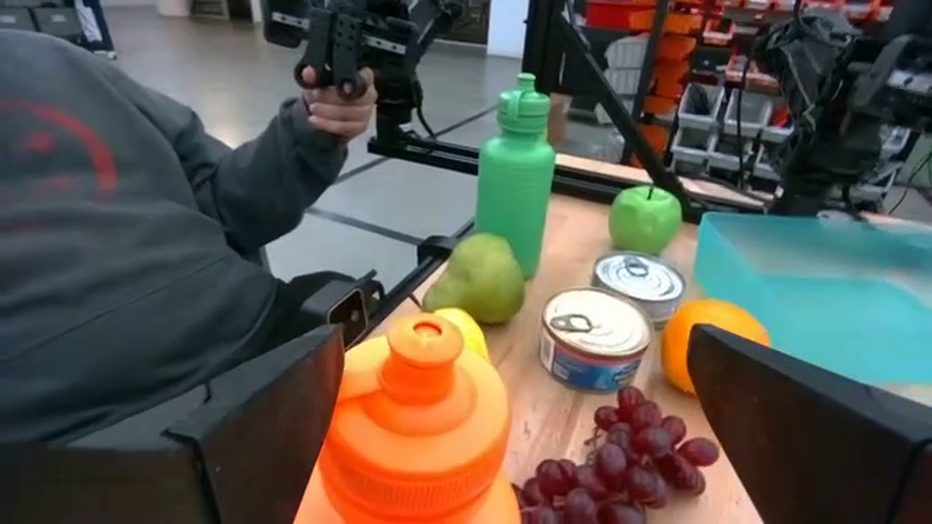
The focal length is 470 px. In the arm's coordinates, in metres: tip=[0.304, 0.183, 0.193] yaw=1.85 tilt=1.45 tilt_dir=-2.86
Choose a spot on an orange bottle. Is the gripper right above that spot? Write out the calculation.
Orange bottle: at (415, 438)
Where the gripper would land: (506, 418)
Gap right in the image ≈ -0.022 m
Gap up in the image ≈ -0.008 m
Image right, in the arm's axes = (cos(yaw), sin(yaw)) = (cos(1.85), sin(1.85)) = (-0.276, 0.961)
Image up, in the arm's axes = (-sin(yaw), cos(yaw)) = (-0.961, -0.276)
Move = gap right * image right + gap up * image up = -0.022 * (-0.276, 0.961) + (-0.008) * (-0.961, -0.276) = (0.014, -0.019) m
Goal = tip + move = (0.304, 0.183) + (0.014, -0.019) = (0.318, 0.164) m
Length of the move = sqrt(0.014^2 + (-0.019)^2) = 0.024 m
Lined up (within 0.02 m)? 0.024 >= 0.02, so no
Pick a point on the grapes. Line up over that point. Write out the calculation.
Grapes: at (619, 466)
Where the gripper would land: (506, 418)
Gap right in the image ≈ 0.076 m
Gap up in the image ≈ 0.088 m (measured parallel to the ground, though from here the point appears below the landing spot)
Image right, in the arm's axes = (cos(yaw), sin(yaw)) = (cos(1.85), sin(1.85)) = (-0.276, 0.961)
Image up, in the arm's axes = (-sin(yaw), cos(yaw)) = (-0.961, -0.276)
Move = gap right * image right + gap up * image up = 0.076 * (-0.276, 0.961) + 0.088 * (-0.961, -0.276) = (-0.106, 0.049) m
Goal = tip + move = (0.304, 0.183) + (-0.106, 0.049) = (0.198, 0.232) m
Length of the move = sqrt((-0.106)^2 + 0.049^2) = 0.117 m
Already lined up (within 0.02 m)? 0.117 >= 0.02, so no
